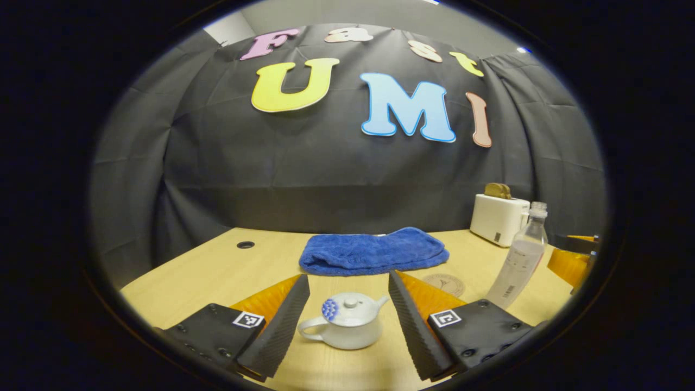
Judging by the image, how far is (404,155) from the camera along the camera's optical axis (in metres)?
0.589

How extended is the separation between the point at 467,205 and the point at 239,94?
1.115m

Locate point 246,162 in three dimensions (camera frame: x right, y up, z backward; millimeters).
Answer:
(-371, 152, -542)

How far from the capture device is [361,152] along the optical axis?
1.904ft

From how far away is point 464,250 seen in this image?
1.425ft

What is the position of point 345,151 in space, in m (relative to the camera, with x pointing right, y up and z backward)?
(-0.011, 0.188, -0.576)

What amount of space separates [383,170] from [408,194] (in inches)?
5.47

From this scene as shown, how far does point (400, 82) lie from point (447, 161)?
0.423 metres

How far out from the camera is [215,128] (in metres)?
0.486

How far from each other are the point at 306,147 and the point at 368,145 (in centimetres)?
21.7

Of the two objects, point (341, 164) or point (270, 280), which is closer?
point (270, 280)

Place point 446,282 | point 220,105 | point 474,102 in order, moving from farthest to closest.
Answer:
point 474,102 > point 220,105 > point 446,282

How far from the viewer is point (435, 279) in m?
0.307

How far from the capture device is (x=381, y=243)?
1.484 feet

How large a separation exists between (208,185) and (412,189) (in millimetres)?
804

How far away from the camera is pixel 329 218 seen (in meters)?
0.612

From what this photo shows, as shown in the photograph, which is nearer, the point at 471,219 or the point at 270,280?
the point at 270,280

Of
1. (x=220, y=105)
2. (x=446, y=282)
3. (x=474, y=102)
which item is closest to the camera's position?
(x=446, y=282)

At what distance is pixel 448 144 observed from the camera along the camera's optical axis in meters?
0.588

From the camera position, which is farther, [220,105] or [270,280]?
[220,105]

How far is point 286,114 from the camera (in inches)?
21.07

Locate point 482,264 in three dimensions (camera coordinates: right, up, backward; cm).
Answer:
(36.3, -19.9, -33.2)

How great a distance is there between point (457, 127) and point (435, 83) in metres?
0.257
